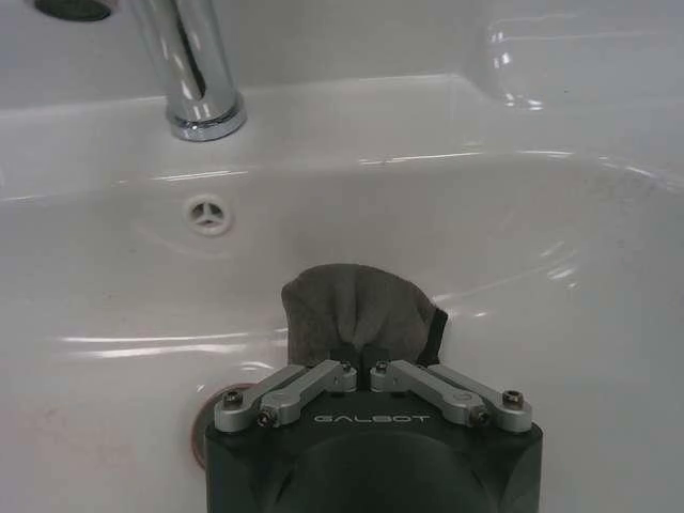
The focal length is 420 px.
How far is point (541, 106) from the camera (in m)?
0.25
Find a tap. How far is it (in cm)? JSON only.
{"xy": [205, 107], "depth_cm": 24.6}
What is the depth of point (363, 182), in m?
0.24
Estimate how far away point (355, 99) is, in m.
0.26
